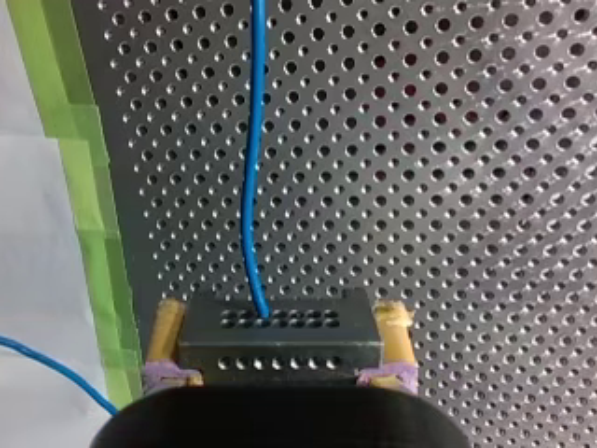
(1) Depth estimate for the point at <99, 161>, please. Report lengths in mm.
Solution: 447mm.
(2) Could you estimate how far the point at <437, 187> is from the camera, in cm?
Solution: 41.0cm.
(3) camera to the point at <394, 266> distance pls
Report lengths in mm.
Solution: 443mm.
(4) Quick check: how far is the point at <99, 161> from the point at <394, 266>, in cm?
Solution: 24.9cm.
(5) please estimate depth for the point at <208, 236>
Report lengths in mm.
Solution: 459mm.
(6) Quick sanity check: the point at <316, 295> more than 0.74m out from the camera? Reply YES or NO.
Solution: NO.
